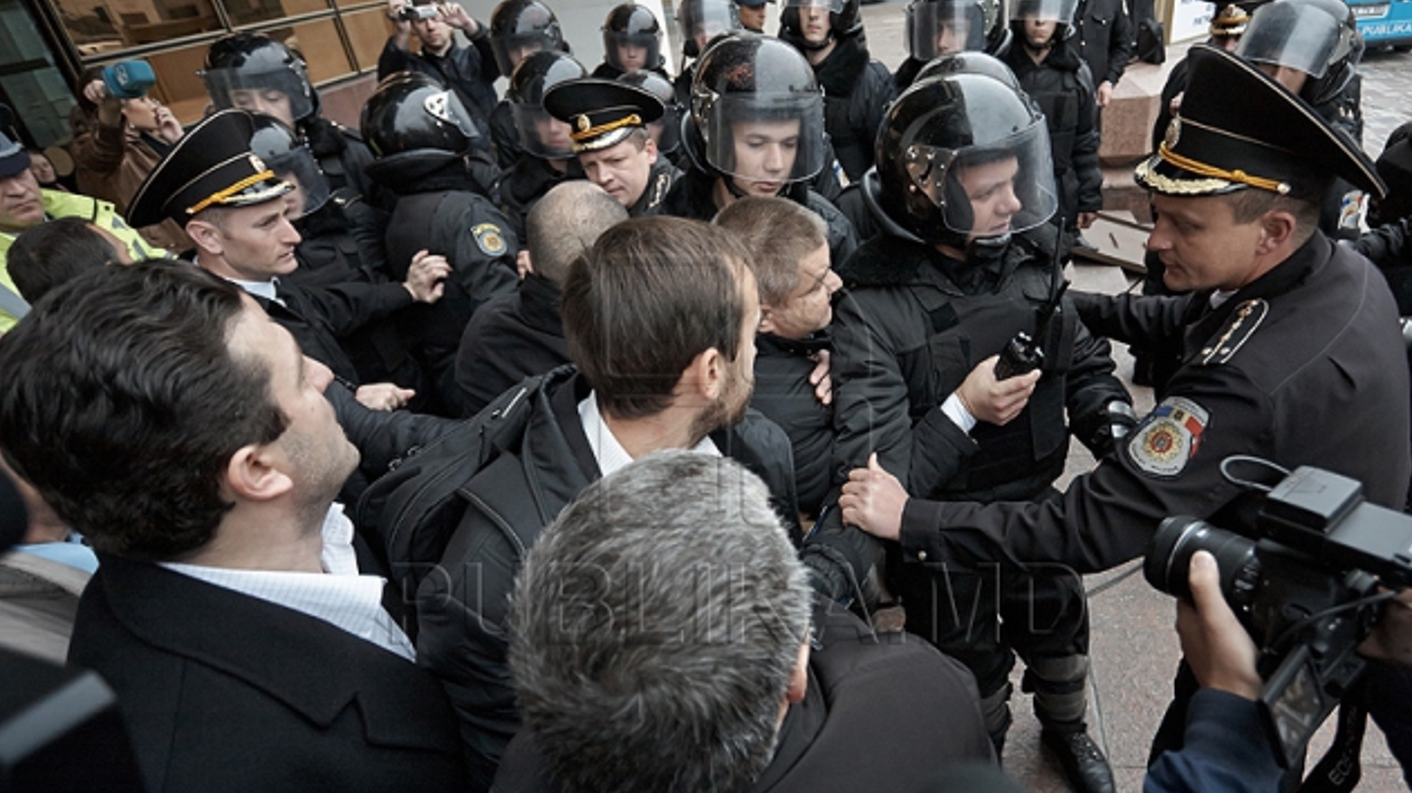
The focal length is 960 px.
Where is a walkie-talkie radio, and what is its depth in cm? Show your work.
Location: (1027, 341)
Edge pixels: (1011, 377), (1063, 231)
Size in pixels = √((1063 − 1011)² + (377 − 231)²) = 155 px
Physical size ≈ 21.5 cm
Depth = focal length × physical size ÷ size in pixels = 960 × 21.5 ÷ 155 = 133.2 cm
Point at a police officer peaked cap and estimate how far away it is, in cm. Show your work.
Location: (1249, 137)
Edge pixels: (1171, 122), (1372, 164)
Size in pixels = √((1372 − 1171)² + (164 − 122)²) = 205 px
Physical size ≈ 25.6 cm
Depth = focal length × physical size ÷ size in pixels = 960 × 25.6 ÷ 205 = 119.9 cm
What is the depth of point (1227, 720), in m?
0.84
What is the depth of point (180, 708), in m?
0.84
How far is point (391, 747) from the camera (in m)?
0.93
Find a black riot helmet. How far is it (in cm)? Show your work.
Location: (962, 164)
Edge pixels: (868, 171), (1050, 162)
Size in pixels = √((1050 − 868)² + (171 − 162)²) = 182 px
Physical size ≈ 28.4 cm
Depth = focal length × physical size ÷ size in pixels = 960 × 28.4 ÷ 182 = 149.8 cm
